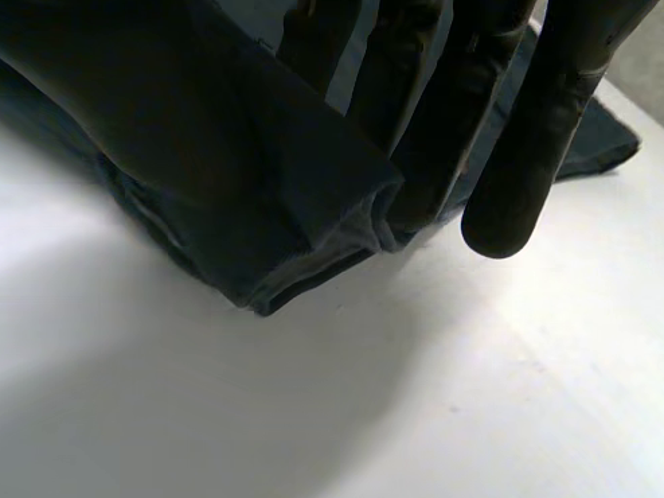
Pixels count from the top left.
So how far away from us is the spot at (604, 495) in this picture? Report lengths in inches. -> roughly 6.5 in
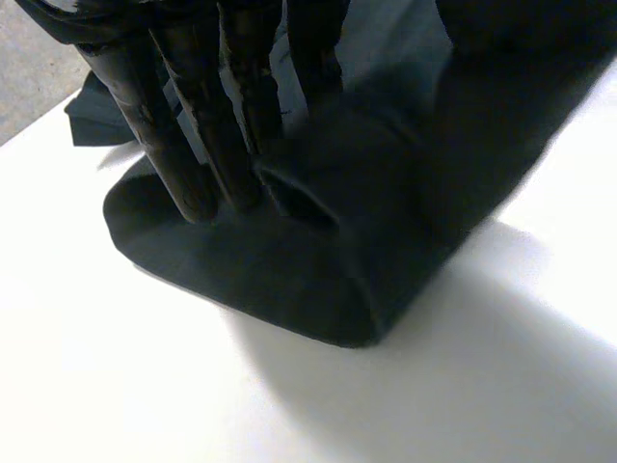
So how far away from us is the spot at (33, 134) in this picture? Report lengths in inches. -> roughly 23.6 in
